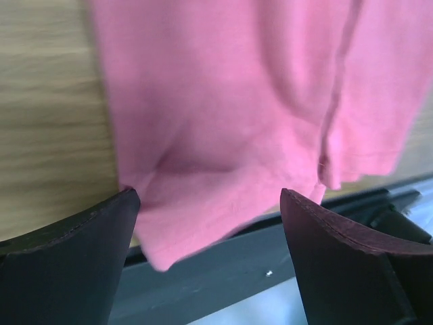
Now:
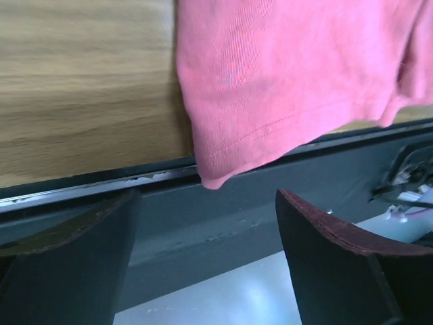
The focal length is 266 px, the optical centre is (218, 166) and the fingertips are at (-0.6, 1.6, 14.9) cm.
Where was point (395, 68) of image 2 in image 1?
[315, 168]
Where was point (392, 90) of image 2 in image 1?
[315, 181]
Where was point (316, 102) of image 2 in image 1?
[251, 199]
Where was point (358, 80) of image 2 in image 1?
[285, 179]
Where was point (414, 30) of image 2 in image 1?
[326, 140]
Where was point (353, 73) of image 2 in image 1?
[280, 176]
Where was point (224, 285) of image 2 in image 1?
out of view
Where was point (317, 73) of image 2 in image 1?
[250, 182]
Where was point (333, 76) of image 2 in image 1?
[264, 180]
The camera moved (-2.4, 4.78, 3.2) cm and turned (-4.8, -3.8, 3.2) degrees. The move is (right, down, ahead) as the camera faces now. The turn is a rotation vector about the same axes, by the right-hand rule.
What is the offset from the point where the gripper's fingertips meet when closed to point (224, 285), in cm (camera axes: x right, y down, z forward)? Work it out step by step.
Same point in image 1: out of view, so can't triangulate
Estimated depth ≈ 27.7 cm
Right of the camera = (x - centre x) * depth / focal length = (224 - 218) * 27.7 / 266 = 0.6 cm
Down from the camera = (y - centre y) * depth / focal length = (285 - 166) * 27.7 / 266 = 12.4 cm
From the fingertips = (right, down, depth) - fingertips = (0.6, 12.4, 27.7) - (-0.6, 1.6, 14.9) = (1.2, 10.8, 12.8) cm
Between the fingers? no
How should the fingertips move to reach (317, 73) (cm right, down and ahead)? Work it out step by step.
Same point in image 1: (250, 182)
Lens distortion: small
Without the rotation = (250, 182) rotated by (4.8, 3.8, -3.2) degrees = (268, 157)
Disparity in y = 157 - 73 = 84 px
Pixels from centre = 157 - 166 = -9 px
Depth = (focal length * move down - pixels from centre * move ahead) / disparity = (266 * 4.78 - (-9) * 3.2) / 84 = (1271.48 - (-28.8)) / 84 = 1300.28 / 84 = 15.5 cm
Right of the camera = (x - centre x) * depth / focal length = (317 - 218) * 15.5 / 266 = 5.8 cm
Down from the camera = (y - centre y) * depth / focal length = (73 - 166) * 15.5 / 266 = -5.4 cm
From the fingertips = (right, down, depth) - fingertips = (5.8, -5.4, 15.5) - (-0.6, 1.6, 14.9) = (6.4, -7.0, 0.6) cm
Between the fingers? no
